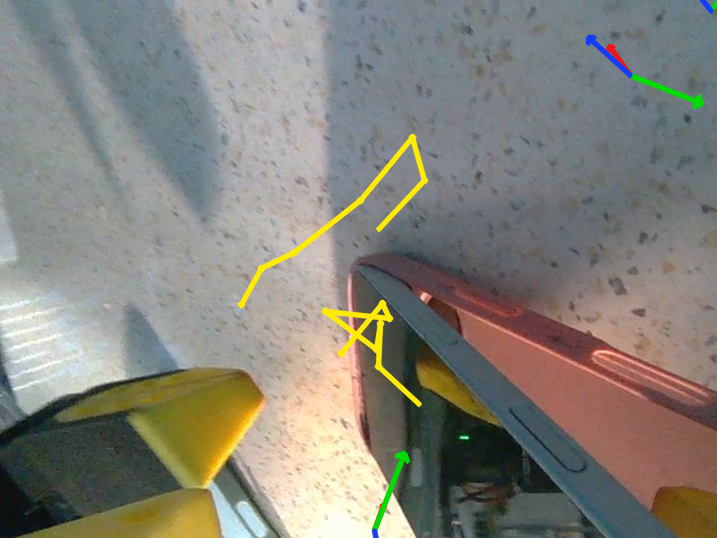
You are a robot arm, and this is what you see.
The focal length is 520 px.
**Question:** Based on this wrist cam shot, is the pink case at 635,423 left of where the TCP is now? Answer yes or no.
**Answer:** No.

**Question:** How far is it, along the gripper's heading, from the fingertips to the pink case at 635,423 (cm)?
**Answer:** Around 1.1 centimetres.

